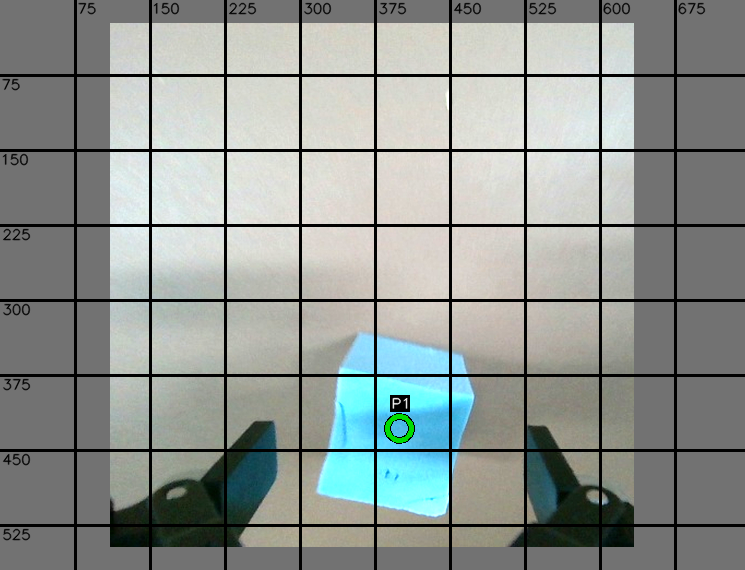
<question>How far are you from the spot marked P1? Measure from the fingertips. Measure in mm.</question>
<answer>Around 13 millimetres to the spot marked P1.</answer>
